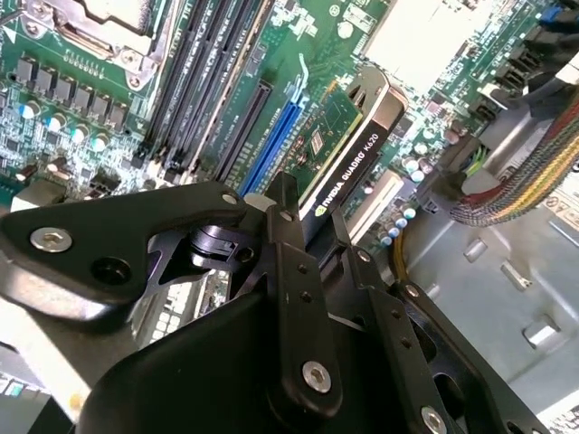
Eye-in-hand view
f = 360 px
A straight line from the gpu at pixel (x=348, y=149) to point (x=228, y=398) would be 3.5 in long.
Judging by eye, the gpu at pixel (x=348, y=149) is 4.9 in from the camera.
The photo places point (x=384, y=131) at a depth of 4.8 in.
